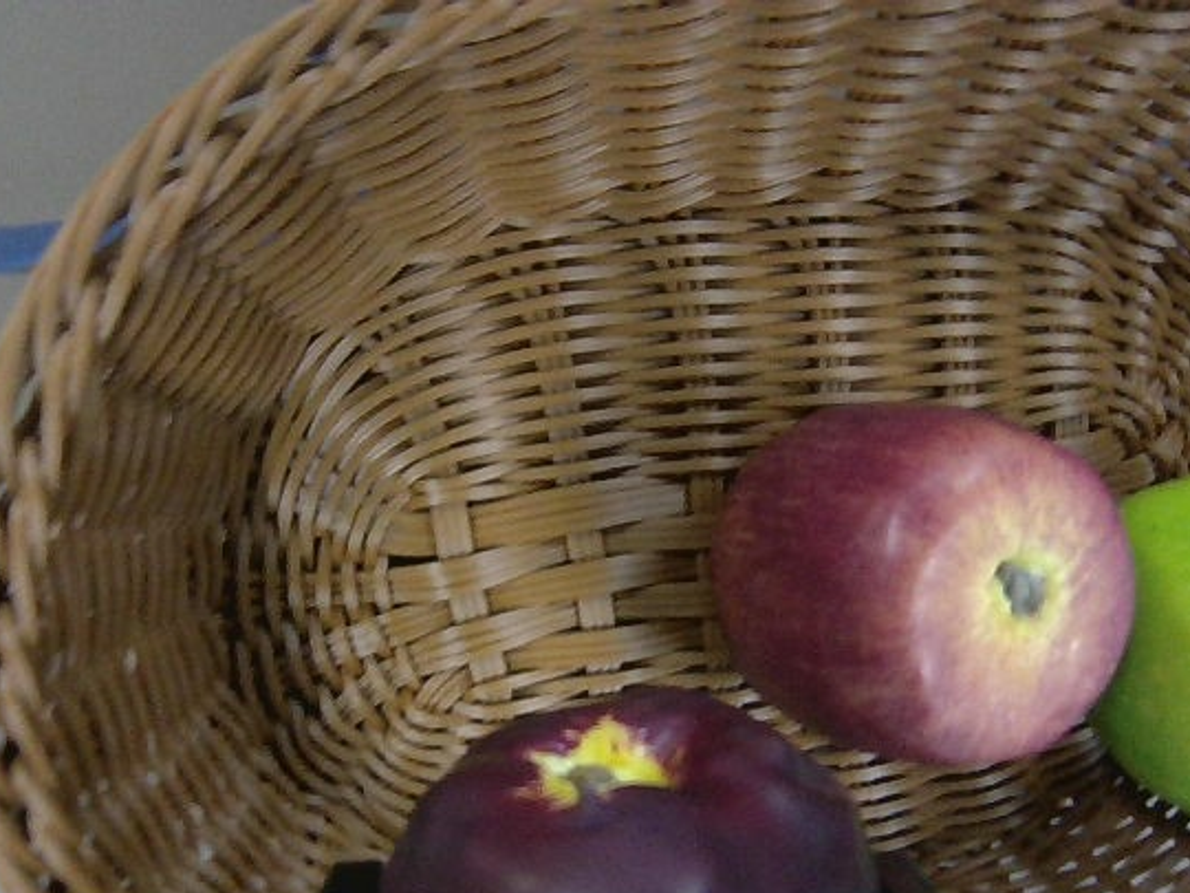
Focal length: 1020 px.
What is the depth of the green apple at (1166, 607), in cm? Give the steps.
Actual size ≈ 7.2 cm
Endpoints: (1166, 483), (1166, 799)
Size in pixels = 799 − 483 = 316 px
Depth = focal length × actual size ÷ size in pixels = 1020 × 7.2 ÷ 316 = 23.2 cm
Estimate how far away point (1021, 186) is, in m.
0.24
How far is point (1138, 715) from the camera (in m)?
0.23
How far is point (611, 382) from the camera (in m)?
0.23
